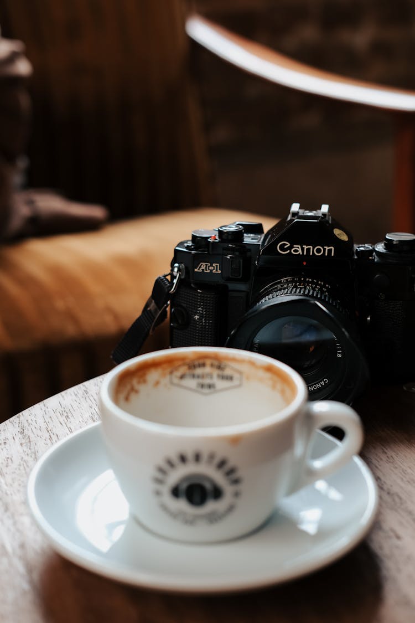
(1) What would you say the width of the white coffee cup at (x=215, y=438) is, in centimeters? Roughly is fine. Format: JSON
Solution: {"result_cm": 10}
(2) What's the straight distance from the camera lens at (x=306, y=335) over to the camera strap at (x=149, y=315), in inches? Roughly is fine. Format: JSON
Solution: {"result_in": 4}
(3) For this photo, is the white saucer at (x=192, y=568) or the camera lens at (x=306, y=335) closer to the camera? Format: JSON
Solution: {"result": "white saucer"}
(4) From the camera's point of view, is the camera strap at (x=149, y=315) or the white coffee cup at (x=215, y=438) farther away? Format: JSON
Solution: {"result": "camera strap"}
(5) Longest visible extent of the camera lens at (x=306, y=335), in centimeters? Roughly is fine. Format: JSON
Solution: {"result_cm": 7}
